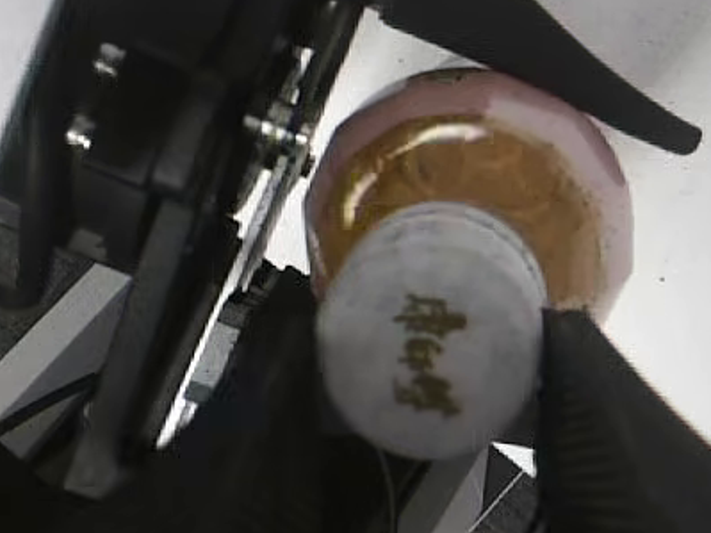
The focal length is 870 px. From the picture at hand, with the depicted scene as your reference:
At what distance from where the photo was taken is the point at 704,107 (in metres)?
0.298

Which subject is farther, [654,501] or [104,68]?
[104,68]

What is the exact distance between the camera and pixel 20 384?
2.491 ft

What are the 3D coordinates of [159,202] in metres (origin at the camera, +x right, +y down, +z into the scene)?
(-0.033, -0.011, 0.150)

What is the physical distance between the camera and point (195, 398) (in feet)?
0.596

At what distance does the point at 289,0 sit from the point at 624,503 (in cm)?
10.5

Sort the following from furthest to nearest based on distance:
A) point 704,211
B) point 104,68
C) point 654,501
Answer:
point 704,211
point 104,68
point 654,501

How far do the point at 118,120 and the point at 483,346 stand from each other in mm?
69

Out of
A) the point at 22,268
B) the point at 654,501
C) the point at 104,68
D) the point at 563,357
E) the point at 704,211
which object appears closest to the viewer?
the point at 654,501

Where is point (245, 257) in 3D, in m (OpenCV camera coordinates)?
(-0.022, -0.002, 0.179)

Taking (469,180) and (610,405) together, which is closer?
(610,405)

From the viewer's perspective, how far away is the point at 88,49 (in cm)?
14.2

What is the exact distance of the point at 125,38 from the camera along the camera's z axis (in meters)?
0.142

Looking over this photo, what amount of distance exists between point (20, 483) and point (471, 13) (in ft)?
1.493

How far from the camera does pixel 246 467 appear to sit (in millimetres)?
84

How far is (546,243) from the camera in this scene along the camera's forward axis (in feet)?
0.472

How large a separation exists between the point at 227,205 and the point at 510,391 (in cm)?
7.6

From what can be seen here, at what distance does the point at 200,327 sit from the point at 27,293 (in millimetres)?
32

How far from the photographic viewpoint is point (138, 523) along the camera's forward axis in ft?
0.251

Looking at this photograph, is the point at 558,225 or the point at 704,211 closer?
the point at 558,225

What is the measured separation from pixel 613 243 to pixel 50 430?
55.0 cm

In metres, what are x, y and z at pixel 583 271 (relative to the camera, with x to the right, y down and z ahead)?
(0.040, 0.001, 0.150)

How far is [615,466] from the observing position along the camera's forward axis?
8.1 cm
